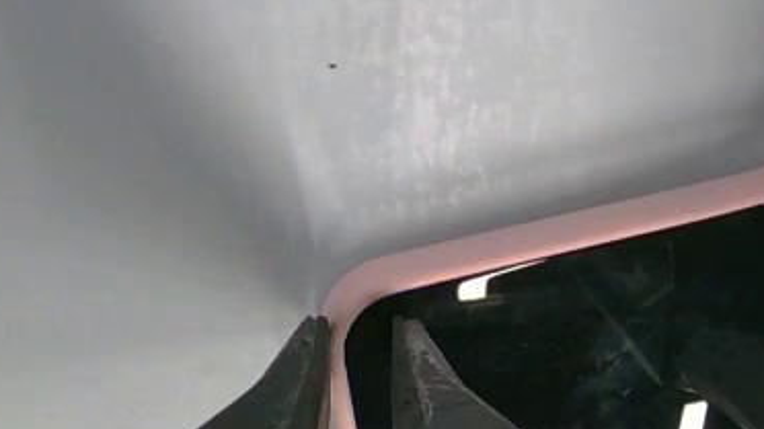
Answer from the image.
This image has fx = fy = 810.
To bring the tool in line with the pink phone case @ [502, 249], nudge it right.
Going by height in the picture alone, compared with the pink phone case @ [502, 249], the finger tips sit lower.
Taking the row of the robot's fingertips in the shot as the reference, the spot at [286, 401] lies below it.
